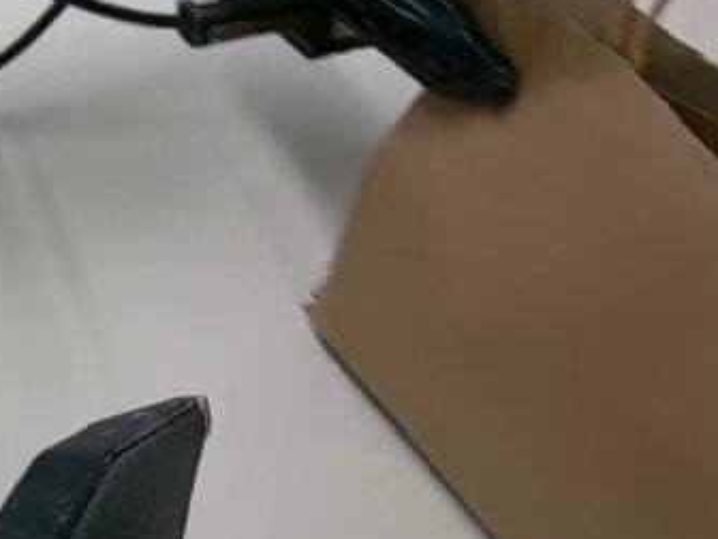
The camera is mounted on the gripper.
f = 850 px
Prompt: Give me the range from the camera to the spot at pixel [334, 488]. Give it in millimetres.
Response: 282 mm from the camera.

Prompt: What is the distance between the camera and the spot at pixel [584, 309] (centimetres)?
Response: Looks like 22.7 cm.

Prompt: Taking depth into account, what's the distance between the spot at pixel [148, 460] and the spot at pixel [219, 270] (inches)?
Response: They're about 10.0 in apart.

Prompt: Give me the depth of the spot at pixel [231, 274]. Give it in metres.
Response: Close to 0.334 m.

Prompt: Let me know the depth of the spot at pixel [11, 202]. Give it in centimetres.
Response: 34.6 cm.

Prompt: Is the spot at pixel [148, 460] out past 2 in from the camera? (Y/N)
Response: Y

